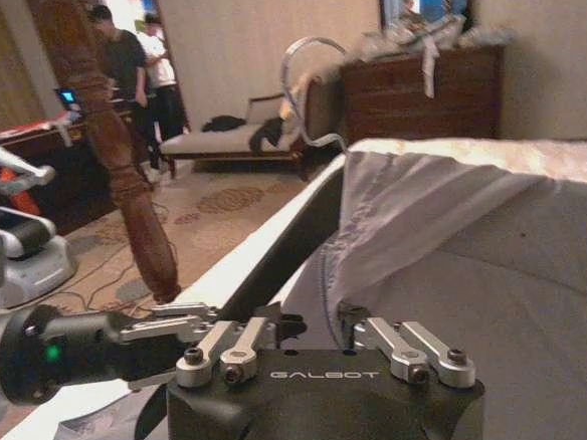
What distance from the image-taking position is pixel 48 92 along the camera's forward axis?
4.940 meters

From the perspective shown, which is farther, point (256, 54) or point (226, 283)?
point (256, 54)

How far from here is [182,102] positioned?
15.264 ft

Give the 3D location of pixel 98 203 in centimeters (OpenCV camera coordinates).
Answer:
(-184.1, -15.7, 368.3)

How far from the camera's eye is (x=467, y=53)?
2733mm

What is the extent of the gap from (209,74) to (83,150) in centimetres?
159.1

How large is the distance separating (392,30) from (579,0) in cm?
126.5

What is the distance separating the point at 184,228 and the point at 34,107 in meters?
3.748

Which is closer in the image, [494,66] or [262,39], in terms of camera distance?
[494,66]

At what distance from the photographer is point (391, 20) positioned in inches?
128.89

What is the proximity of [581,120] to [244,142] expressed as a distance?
272.9 centimetres

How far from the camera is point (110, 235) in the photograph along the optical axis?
299.9 cm

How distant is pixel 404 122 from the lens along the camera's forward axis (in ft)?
10.235

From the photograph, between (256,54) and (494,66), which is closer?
(494,66)

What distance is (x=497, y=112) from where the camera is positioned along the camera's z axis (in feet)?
9.168

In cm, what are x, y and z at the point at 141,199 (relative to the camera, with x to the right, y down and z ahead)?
(-37.0, -5.0, 95.3)

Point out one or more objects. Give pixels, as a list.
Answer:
- hook (287, 63)
- shirt (458, 241)

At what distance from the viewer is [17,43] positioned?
4755 millimetres
